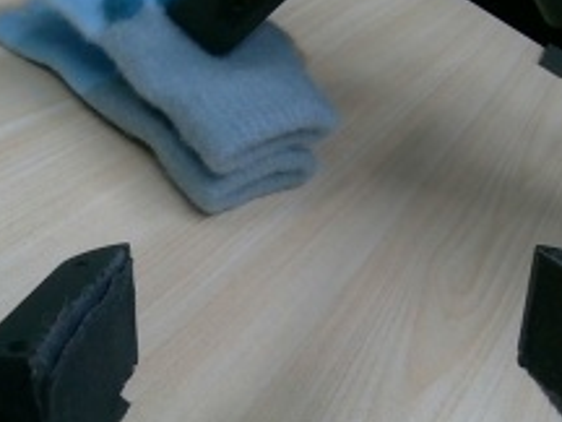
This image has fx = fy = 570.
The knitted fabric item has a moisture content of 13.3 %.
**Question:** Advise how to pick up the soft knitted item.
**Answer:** Pinch a fold gently and lift.

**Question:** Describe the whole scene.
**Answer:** A folded, knitted fabric item in shades of blue and grey lies on a pale surface with wood grain. Dark gripper fingers show at the left and right edges, and another dark object reaches over the fabric at the top. The image is slightly blurry.

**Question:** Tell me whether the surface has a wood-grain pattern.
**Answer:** Yes, the surface has a wood-grain pattern.

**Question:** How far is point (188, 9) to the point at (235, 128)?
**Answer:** 1.6 inches.

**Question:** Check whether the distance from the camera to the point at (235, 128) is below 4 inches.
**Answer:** No.

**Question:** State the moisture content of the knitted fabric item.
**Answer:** The knitted fabric item has a moisture content of 13.3 %.

